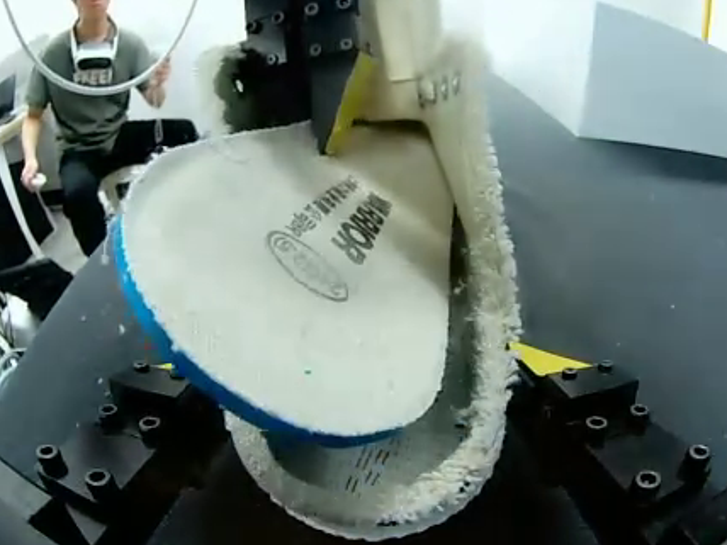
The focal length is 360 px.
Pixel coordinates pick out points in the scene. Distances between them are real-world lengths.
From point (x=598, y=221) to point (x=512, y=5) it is 42 centimeters.
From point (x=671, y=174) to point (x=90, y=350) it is 44 centimeters.
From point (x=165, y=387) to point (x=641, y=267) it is 21 centimeters.
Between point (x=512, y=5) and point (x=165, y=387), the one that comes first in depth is point (x=165, y=387).
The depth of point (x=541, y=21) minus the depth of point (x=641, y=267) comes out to 16 centimeters.
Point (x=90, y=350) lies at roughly 13 centimeters from the camera.
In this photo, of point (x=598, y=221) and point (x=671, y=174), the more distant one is point (x=671, y=174).
